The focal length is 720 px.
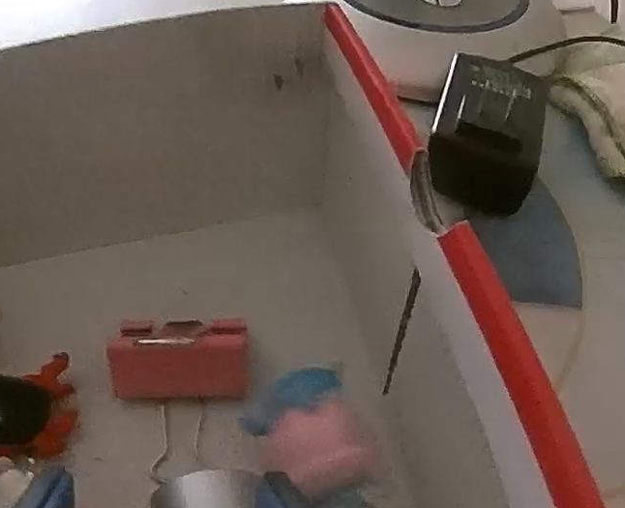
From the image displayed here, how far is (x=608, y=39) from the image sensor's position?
409 millimetres

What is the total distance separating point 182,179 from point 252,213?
0.126 feet

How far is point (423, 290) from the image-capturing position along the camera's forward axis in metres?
0.207

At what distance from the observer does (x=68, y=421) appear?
0.806 feet

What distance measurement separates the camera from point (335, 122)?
27.1 cm

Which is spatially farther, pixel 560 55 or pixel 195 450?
pixel 560 55

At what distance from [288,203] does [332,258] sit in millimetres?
32

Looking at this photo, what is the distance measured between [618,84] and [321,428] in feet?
0.945

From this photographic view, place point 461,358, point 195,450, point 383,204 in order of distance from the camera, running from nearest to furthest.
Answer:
point 461,358, point 383,204, point 195,450

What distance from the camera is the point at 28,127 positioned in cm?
25.4

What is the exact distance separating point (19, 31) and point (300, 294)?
286 mm

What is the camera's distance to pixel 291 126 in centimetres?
28.9

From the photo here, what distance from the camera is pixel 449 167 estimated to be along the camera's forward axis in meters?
0.322

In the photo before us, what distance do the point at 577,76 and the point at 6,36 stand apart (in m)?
0.357

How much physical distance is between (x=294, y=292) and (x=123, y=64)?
11.4 centimetres

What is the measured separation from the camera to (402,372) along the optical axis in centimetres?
23.7

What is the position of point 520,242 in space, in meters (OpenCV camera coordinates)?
(0.096, -0.007, 0.323)

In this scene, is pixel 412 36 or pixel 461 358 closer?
pixel 461 358

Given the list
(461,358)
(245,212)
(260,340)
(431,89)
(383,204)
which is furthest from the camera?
(431,89)

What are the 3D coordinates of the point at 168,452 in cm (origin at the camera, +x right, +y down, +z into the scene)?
(-5.0, 7.1, 24.8)

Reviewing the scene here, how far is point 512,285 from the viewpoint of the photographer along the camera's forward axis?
307mm

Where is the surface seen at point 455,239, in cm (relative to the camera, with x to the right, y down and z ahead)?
(3.6, -0.4, 18.0)

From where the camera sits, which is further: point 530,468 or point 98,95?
point 98,95
